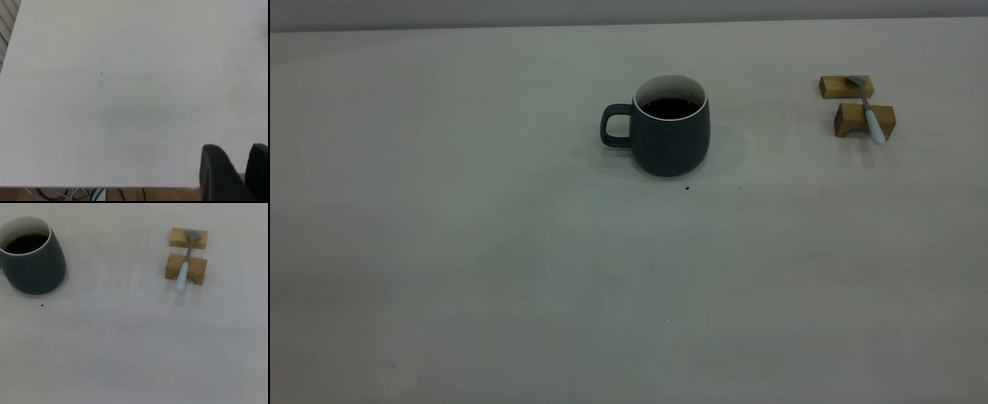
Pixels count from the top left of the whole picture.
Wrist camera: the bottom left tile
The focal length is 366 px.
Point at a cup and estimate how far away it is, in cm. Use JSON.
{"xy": [32, 264], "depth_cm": 51.4}
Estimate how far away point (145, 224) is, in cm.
64.6
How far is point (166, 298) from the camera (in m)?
0.572
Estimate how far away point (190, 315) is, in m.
0.557
